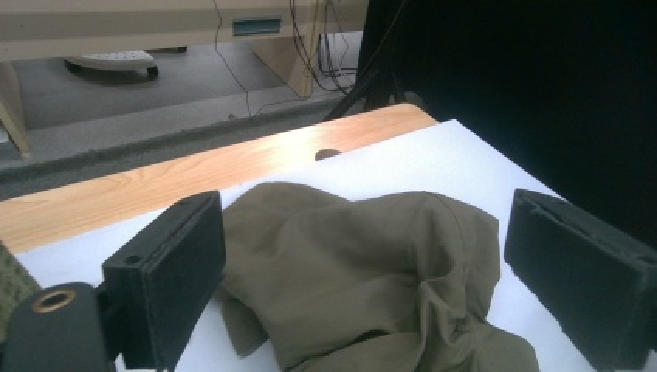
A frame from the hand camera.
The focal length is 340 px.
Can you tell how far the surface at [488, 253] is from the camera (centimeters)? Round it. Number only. 24
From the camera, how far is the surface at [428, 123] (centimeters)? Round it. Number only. 61
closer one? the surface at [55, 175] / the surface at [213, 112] surface at [55, 175]
